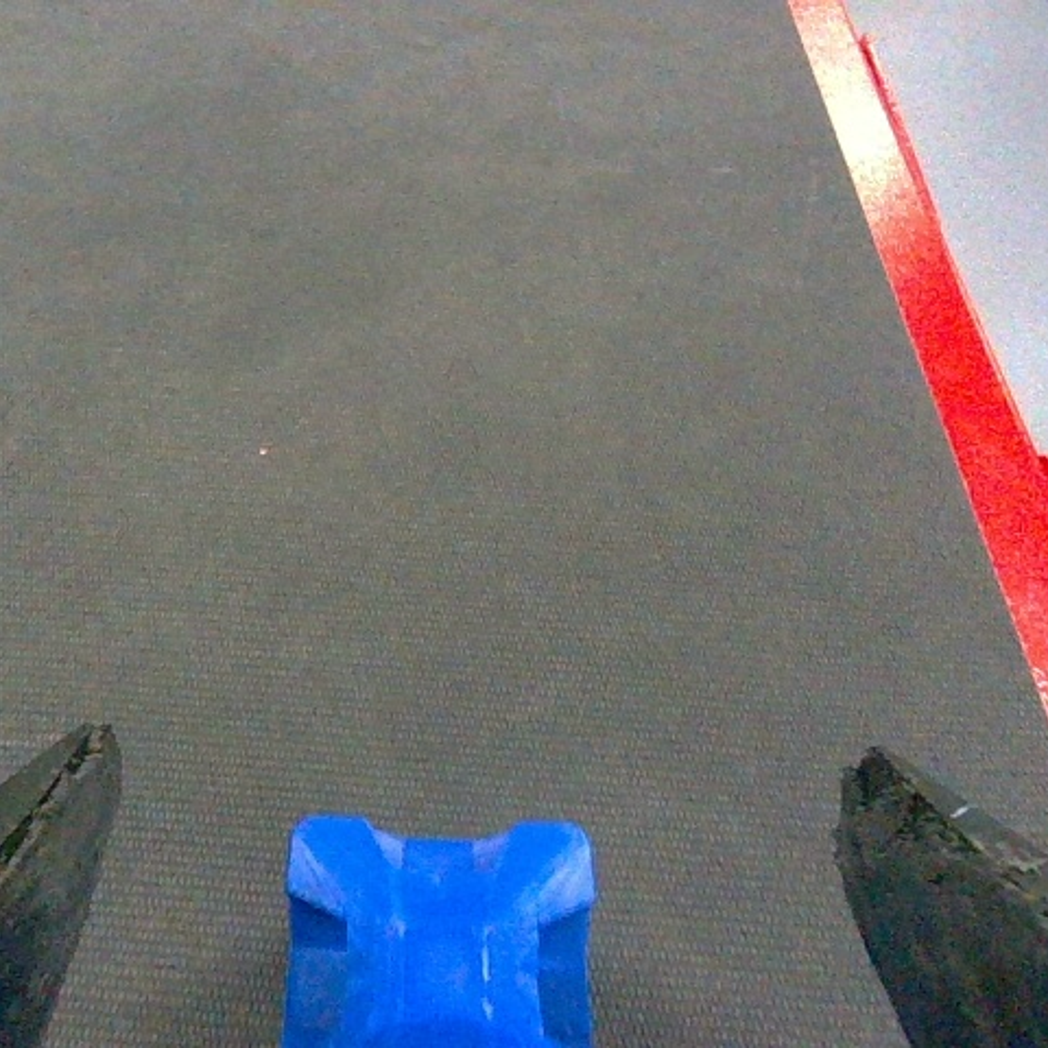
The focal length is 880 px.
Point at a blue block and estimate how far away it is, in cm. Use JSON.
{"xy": [429, 944], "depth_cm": 11.3}
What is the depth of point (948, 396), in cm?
29.3
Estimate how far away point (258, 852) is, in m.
0.211
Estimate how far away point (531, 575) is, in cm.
25.3
